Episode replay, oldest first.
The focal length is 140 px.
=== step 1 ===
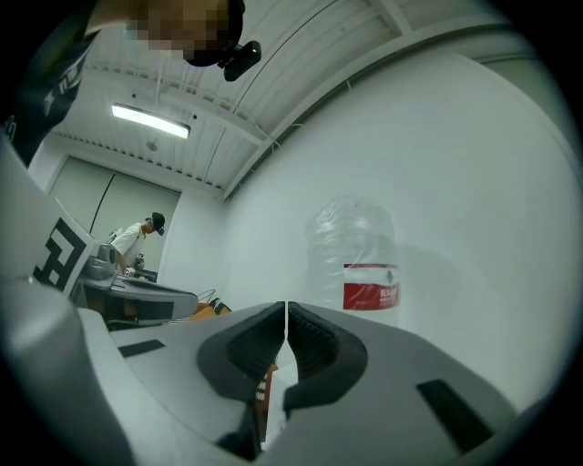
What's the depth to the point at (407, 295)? 14.4 inches
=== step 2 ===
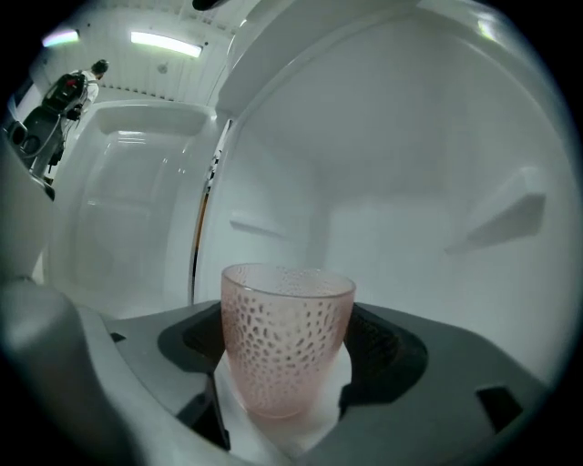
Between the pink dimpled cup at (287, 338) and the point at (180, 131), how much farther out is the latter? 4.1 inches
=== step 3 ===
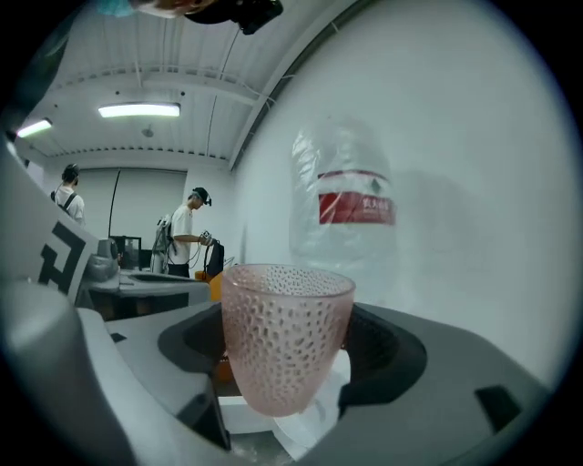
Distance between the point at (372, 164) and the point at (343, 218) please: 5.0 inches
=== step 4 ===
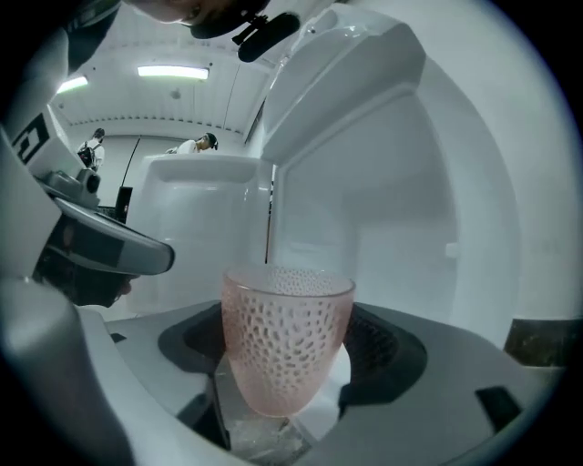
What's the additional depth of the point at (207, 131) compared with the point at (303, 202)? 85.6 inches
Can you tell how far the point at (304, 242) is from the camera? 10.2 inches
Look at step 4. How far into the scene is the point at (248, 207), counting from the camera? 10.1 inches
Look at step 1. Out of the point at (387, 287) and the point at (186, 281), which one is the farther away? the point at (186, 281)
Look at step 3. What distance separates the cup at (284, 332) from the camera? 1.9 inches
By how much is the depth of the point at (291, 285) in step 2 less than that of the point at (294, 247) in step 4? 5.9 inches
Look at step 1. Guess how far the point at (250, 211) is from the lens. 65.6 inches
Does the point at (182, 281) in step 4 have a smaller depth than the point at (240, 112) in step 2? no
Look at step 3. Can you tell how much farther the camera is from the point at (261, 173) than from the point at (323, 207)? 45.5 inches
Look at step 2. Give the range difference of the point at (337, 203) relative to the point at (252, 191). 1.2 inches
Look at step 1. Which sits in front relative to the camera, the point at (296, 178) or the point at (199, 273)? the point at (296, 178)
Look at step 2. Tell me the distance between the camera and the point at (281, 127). 6.9 inches
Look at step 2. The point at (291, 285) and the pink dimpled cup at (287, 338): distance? 2.1 inches
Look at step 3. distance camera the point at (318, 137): 10.2 inches
